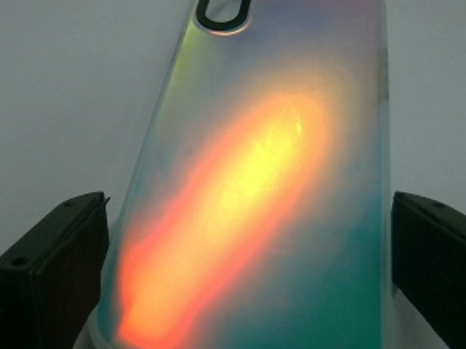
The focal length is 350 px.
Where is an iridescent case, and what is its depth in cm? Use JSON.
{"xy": [241, 303], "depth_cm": 8.7}
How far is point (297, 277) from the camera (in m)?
0.089
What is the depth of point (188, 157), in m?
0.101
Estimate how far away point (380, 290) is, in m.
0.089
